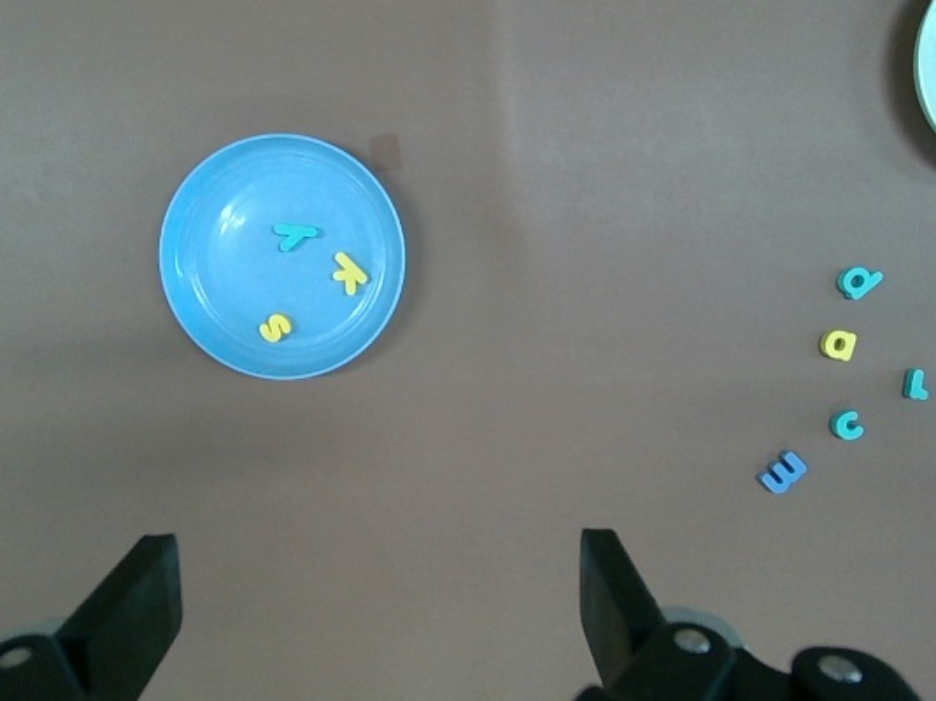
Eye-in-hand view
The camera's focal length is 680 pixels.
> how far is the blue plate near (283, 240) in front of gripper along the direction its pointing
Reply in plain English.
40.5 cm ahead.
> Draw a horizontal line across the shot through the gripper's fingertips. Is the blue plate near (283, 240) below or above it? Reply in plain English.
In the shot, the blue plate near (283, 240) is above the gripper's fingertips.
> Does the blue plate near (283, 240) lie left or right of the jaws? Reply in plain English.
From what I can see, left.
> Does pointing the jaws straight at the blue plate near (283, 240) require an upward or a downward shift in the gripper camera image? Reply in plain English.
Shift up.
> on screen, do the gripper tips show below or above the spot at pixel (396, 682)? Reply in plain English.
The gripper tips appear above the spot at pixel (396, 682) in the 2D image.
